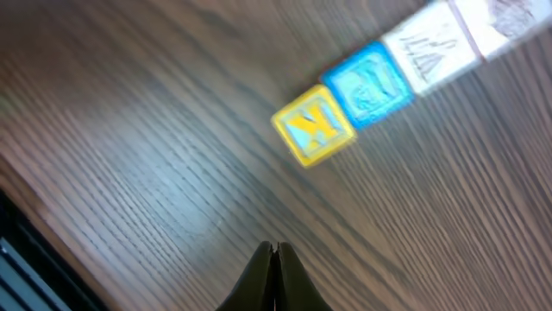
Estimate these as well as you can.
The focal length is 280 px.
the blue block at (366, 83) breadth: 0.03 metres
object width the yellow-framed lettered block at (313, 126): 0.03 metres
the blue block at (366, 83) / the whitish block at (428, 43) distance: 0.03 metres
